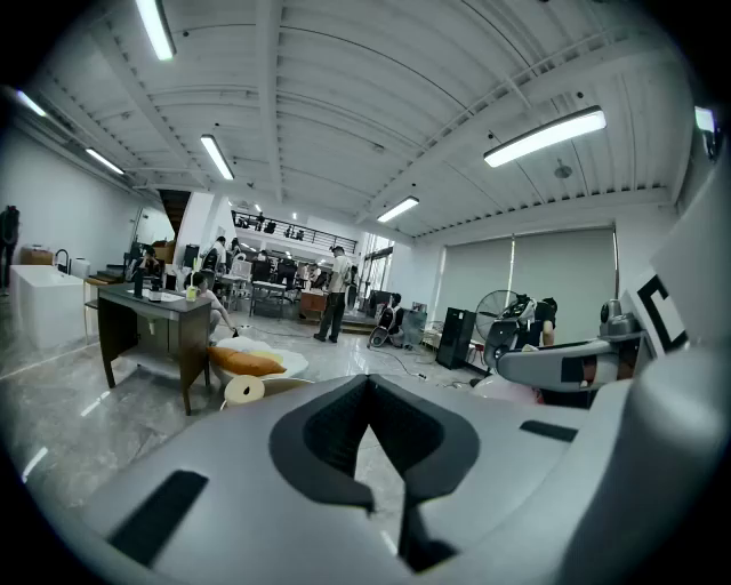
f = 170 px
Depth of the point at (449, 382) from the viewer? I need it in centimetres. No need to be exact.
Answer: 210 centimetres.
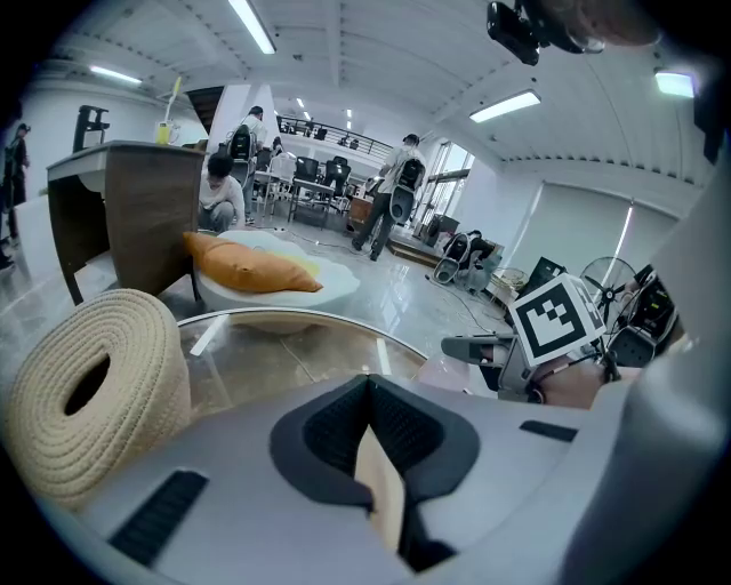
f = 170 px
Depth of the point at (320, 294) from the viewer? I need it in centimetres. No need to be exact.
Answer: 69 centimetres.
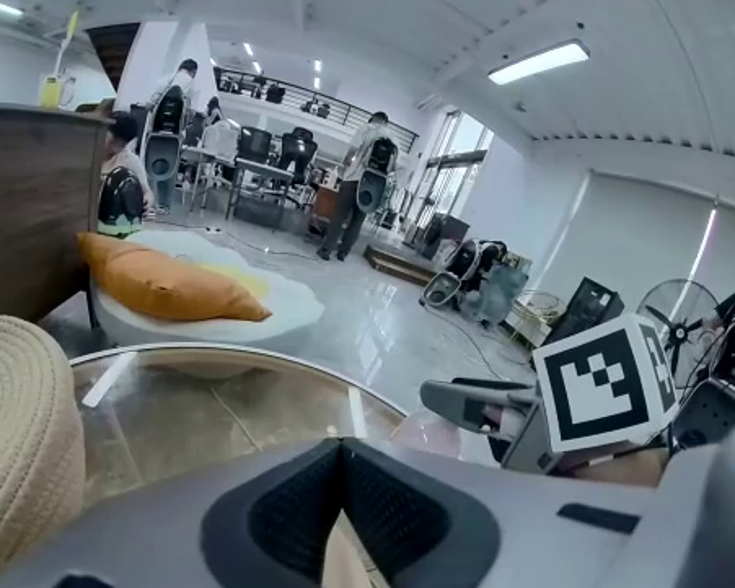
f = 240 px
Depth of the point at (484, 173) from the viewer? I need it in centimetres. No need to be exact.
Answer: 435 centimetres.
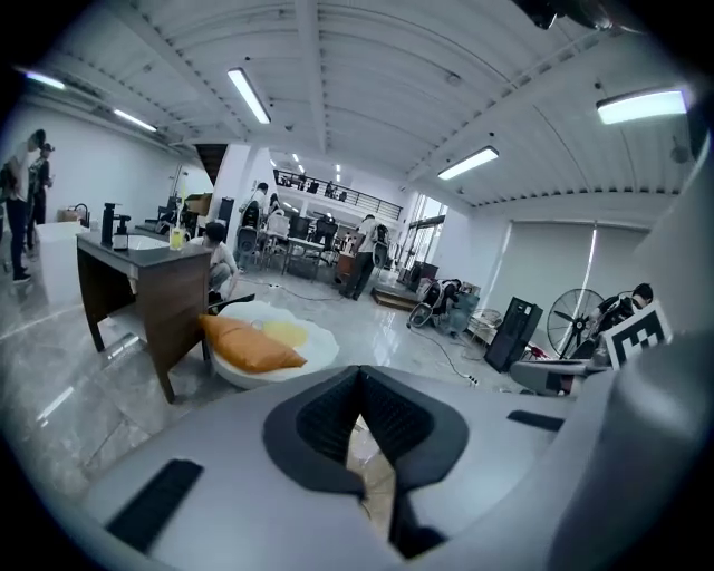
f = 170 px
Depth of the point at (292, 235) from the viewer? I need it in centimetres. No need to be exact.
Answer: 371 centimetres.
